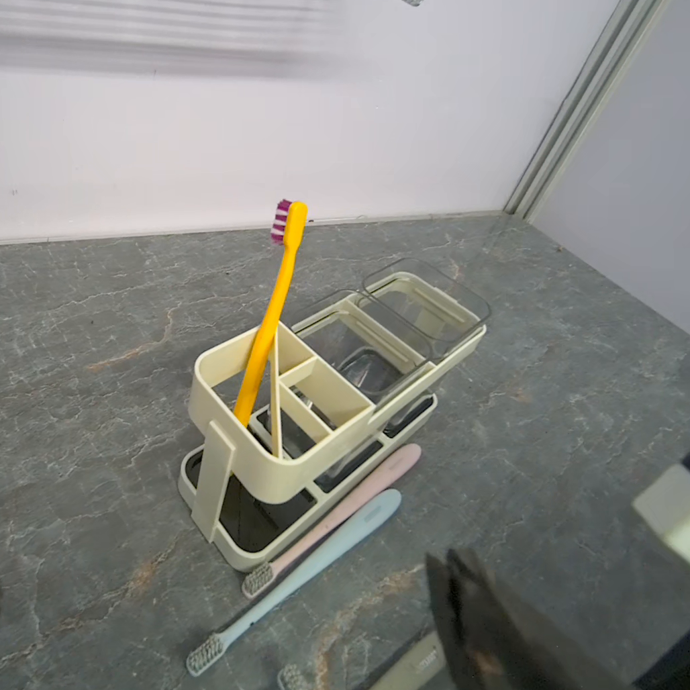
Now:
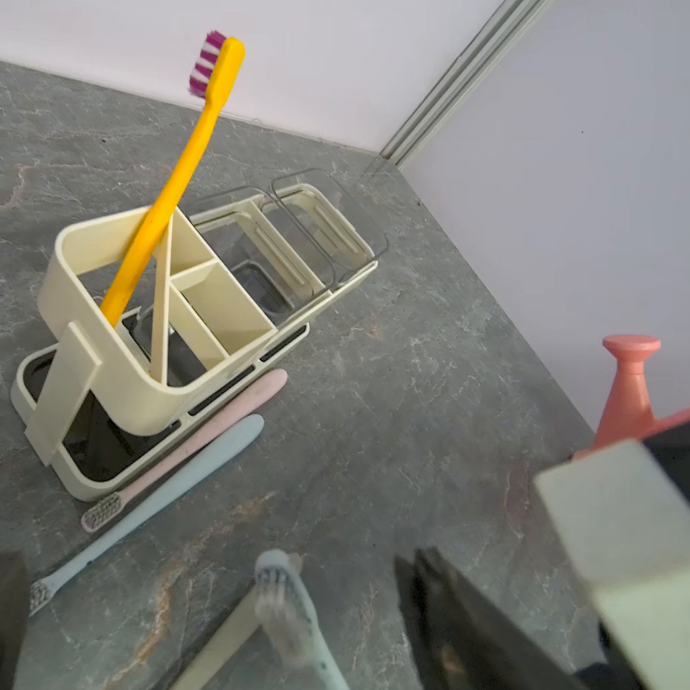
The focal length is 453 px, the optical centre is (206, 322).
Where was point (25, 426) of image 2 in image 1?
[191, 510]
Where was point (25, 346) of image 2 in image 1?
[184, 447]
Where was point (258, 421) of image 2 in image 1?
[395, 496]
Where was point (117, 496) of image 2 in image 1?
[268, 566]
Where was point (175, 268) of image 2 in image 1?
[283, 369]
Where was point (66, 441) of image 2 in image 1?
[222, 519]
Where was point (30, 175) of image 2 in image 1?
[176, 314]
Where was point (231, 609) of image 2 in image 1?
[390, 678]
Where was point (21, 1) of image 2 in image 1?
[156, 190]
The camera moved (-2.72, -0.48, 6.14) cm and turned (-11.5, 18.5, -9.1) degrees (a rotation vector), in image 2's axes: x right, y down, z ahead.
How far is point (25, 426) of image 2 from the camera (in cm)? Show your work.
In image 1: (191, 510)
Lens distortion: small, but non-square pixels can throw off triangulation
Depth by eye ~ 24.3 cm
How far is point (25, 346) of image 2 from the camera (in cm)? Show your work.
In image 1: (184, 447)
Lens distortion: small, but non-square pixels can throw off triangulation
Depth by eye ~ 26.8 cm
